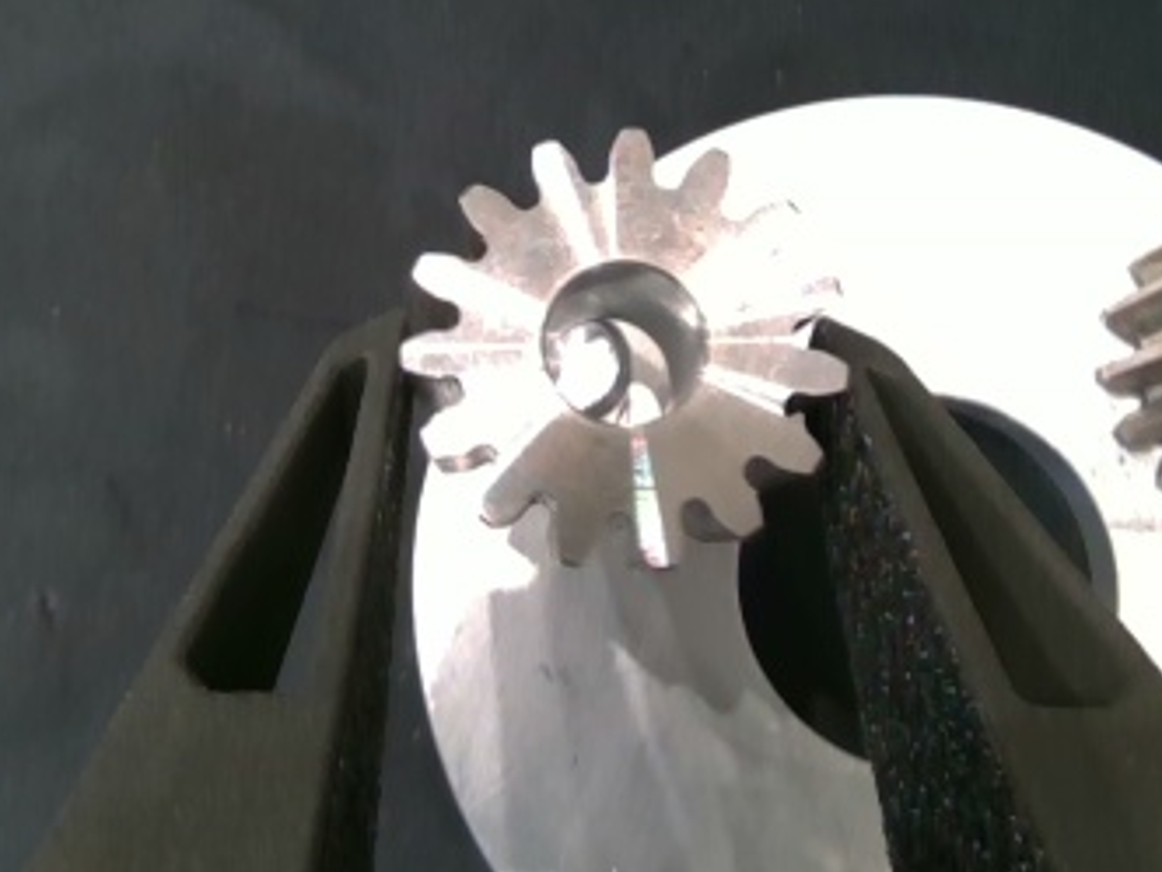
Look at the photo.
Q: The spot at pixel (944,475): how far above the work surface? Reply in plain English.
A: It's 67 mm up.
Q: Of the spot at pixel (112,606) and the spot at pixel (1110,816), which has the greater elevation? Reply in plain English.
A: It's the spot at pixel (1110,816).
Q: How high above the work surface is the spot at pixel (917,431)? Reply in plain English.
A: Its height is 64 mm.
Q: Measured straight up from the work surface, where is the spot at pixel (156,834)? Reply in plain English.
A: It's 94 mm up.
